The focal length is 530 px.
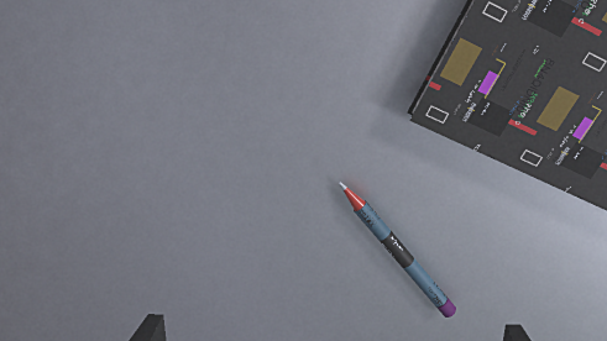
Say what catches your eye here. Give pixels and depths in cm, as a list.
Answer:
- pen (399, 252): 28.3 cm
- book (591, 71): 23.2 cm

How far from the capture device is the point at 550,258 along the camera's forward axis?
287 millimetres

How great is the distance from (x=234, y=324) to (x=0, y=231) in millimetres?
140

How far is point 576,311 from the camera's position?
0.985ft

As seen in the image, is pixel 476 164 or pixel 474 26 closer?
pixel 474 26

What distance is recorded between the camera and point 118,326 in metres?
0.33

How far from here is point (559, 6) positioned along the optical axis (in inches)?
8.74

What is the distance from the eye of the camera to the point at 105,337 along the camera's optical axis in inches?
13.07

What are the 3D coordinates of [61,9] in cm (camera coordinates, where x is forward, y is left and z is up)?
(25.4, 11.3, 7.6)

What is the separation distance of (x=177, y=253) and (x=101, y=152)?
69mm

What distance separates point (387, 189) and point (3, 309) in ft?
0.78

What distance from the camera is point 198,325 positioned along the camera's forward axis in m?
0.32

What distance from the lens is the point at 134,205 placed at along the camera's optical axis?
0.963 ft

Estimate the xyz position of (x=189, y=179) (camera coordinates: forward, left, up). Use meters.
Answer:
(0.285, 0.060, -0.005)

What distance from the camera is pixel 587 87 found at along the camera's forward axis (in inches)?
9.25

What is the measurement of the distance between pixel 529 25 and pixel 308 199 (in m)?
0.14
